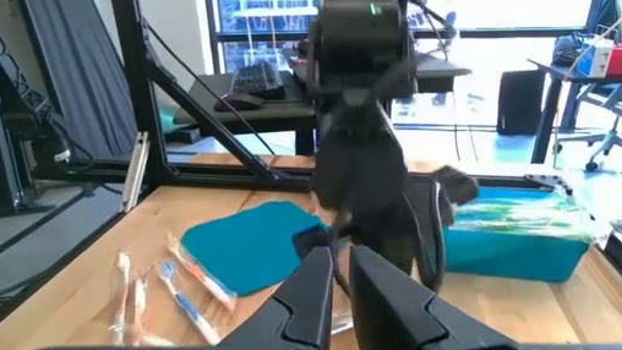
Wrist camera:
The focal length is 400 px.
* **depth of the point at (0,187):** 239 centimetres.
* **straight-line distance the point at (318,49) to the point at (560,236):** 35 centimetres.
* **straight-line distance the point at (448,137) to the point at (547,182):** 285 centimetres.
